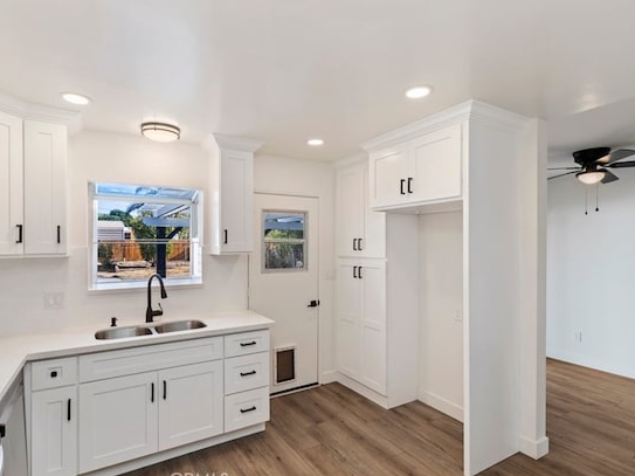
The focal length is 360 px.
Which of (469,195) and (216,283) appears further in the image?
(216,283)

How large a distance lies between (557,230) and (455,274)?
2568mm

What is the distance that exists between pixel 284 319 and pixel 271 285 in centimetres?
39

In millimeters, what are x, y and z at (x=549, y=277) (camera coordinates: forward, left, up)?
(5041, -3164, -545)

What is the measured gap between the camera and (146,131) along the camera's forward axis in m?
2.66

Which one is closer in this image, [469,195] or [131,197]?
[469,195]

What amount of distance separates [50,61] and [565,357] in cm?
610

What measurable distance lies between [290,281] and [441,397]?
1836 millimetres

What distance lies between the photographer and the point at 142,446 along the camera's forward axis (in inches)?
94.1

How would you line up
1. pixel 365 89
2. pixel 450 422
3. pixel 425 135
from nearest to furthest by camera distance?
pixel 365 89 → pixel 425 135 → pixel 450 422

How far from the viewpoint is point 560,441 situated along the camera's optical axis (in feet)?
9.62

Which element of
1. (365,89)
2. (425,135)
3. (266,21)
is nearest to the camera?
(266,21)

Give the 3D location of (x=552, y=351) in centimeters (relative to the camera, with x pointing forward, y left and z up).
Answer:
(501, -319, -155)

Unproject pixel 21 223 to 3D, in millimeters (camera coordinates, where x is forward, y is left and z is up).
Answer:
(2261, 1936, 92)

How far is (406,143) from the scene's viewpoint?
2.88 meters

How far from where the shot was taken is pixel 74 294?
8.94 feet

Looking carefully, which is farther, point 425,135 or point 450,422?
point 450,422

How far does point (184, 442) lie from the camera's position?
2.55 metres

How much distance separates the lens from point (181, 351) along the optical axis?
255 cm

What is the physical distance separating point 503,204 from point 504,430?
166 centimetres

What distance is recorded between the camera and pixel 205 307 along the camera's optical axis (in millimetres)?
3290

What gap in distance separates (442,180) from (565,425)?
248 cm

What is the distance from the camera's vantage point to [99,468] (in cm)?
225
